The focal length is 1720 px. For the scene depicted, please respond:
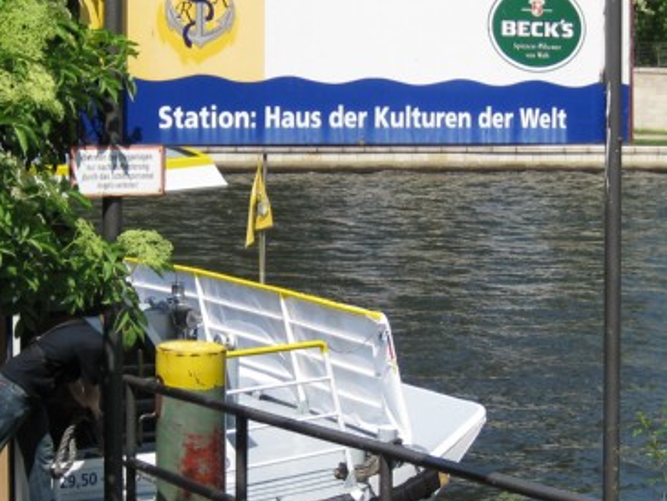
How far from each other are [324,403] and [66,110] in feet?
25.6

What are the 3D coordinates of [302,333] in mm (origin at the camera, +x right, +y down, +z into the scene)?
(-234, 629, 12965)

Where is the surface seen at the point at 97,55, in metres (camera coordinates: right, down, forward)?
(-0.65, -0.54, 4.77)

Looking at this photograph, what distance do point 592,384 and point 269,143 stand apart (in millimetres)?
14757

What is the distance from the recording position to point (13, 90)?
170 inches

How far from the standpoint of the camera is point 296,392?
41.0 ft

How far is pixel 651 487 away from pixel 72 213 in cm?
1017

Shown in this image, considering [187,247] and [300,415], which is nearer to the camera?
[300,415]

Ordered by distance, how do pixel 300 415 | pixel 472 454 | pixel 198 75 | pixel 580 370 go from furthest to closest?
1. pixel 580 370
2. pixel 472 454
3. pixel 300 415
4. pixel 198 75

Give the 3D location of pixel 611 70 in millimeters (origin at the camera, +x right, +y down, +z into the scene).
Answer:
(959, -621, 5924)

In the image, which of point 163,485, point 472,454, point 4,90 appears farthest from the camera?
point 472,454

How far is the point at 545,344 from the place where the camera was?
2196 centimetres

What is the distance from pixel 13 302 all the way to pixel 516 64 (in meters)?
2.07

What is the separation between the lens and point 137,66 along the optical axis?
5.26 m

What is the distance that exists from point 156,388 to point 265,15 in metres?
3.23

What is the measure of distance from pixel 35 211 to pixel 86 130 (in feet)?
1.71

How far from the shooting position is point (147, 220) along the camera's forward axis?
3225cm

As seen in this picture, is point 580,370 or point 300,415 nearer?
point 300,415

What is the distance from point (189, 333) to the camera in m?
12.8

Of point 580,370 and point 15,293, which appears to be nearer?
point 15,293

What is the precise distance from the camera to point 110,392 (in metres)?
5.01

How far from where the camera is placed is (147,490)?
35.8ft

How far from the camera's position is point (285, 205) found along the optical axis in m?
36.6
